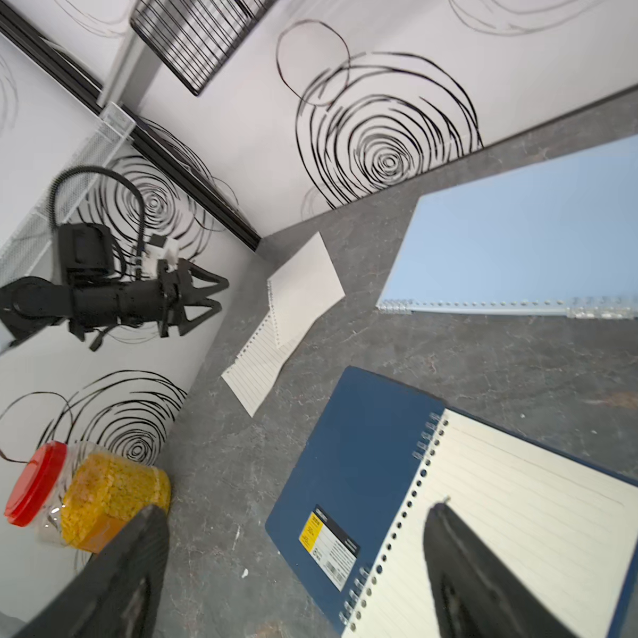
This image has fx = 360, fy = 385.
Q1. Taking the top-left corner as the origin, which would have the minimum y pixel coordinate, the light-blue notebook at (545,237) or the blank page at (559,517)?
A1. the light-blue notebook

Q2. If this photo were mirrored left to right, would the blank page end up on the left half?
A2. yes

Q3. In a 1x2 grid whose cells are indexed by increasing x, which cell contains the blank page, column 1 or column 0?
A3. column 1

Q4. If the photo is cropped starting at the lower edge, would the light-blue notebook be removed before the blank page?
A4. no

